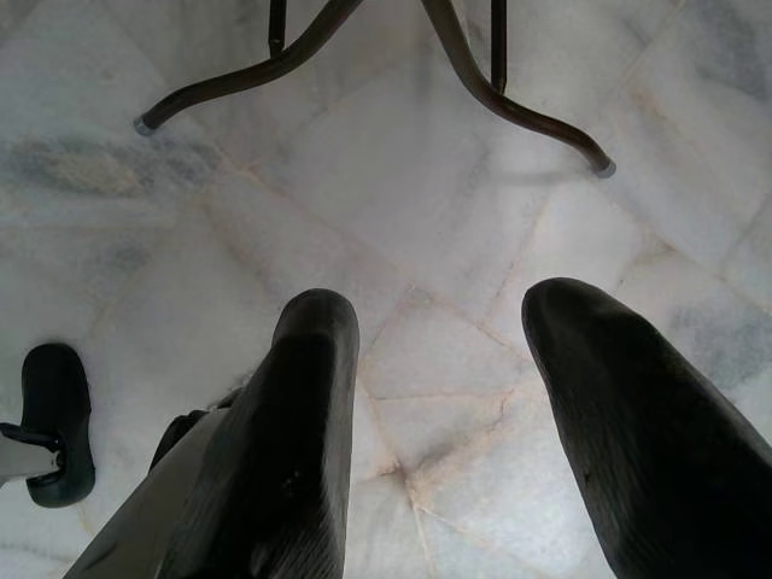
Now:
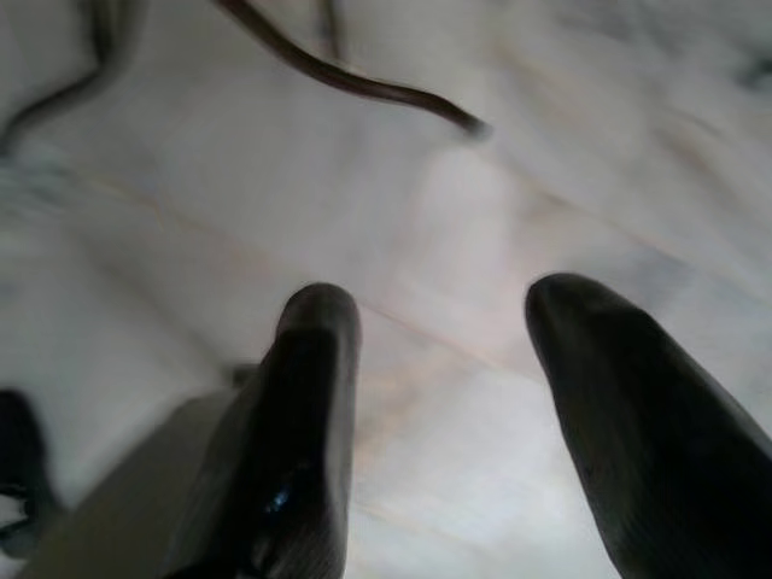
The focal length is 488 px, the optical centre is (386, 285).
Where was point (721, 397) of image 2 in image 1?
on the gripper
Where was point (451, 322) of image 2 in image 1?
hidden
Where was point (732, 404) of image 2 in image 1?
on the gripper
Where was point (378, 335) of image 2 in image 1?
[481, 354]
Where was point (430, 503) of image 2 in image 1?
[505, 524]
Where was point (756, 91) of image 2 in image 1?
out of view
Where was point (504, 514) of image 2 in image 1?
[575, 548]
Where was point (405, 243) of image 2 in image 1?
[520, 268]
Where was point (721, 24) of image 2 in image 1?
out of view
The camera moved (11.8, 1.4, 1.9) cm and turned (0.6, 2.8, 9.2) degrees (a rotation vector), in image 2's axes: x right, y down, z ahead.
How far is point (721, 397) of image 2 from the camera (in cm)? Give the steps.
In image 1: it moves with the camera, so can't triangulate
Depth by eye ≈ 6.3 cm
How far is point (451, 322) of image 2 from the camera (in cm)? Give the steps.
In image 1: hidden, so can't triangulate
Depth by eye ≈ 64.7 cm
